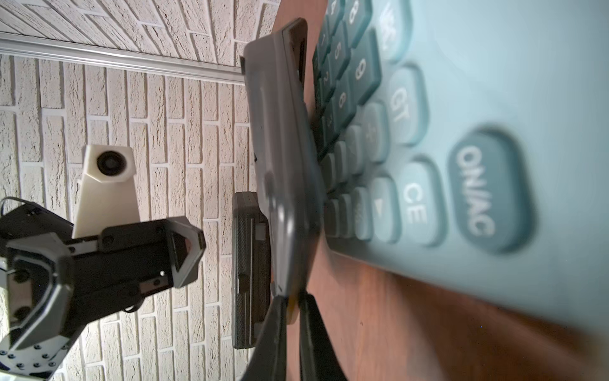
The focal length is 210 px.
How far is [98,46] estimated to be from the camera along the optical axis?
526 mm

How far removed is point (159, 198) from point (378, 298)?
0.665 metres

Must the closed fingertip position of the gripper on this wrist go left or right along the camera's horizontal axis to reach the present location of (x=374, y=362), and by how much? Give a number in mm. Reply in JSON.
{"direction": "right", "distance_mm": 36}

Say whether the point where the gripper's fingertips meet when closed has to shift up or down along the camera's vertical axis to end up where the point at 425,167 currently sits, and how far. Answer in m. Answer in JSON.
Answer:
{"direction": "up", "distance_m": 0.055}

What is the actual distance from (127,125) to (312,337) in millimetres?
707

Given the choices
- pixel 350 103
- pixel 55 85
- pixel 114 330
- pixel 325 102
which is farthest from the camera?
pixel 114 330

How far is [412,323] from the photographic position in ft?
0.253

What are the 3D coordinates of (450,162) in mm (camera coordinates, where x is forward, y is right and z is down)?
(41, 30, -5)

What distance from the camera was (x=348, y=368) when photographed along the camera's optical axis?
0.121m

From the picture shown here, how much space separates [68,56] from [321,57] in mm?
733

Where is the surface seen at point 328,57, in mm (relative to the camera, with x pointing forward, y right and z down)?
(103, 17, -58)

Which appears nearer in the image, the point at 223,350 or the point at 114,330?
the point at 114,330

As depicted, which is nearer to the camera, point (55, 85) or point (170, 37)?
point (170, 37)

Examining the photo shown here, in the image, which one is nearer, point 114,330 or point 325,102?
point 325,102

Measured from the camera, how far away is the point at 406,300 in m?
0.079

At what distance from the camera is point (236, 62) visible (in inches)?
22.91

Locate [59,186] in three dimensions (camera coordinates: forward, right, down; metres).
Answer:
(0.545, -0.601, 0.000)

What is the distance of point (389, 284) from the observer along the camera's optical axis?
0.291ft

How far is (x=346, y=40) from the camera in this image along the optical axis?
3.19 inches

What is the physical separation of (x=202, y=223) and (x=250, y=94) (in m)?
0.621

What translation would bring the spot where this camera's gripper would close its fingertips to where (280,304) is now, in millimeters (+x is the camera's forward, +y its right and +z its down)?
(-10, -6, -7)

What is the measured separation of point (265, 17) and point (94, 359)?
932 mm

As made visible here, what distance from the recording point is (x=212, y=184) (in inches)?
25.37

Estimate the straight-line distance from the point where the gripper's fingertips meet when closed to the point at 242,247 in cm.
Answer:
25.8

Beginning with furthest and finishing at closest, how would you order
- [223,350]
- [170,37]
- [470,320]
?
[223,350] > [170,37] > [470,320]

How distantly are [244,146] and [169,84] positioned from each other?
25.3 centimetres

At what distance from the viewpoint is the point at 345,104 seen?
0.277 ft
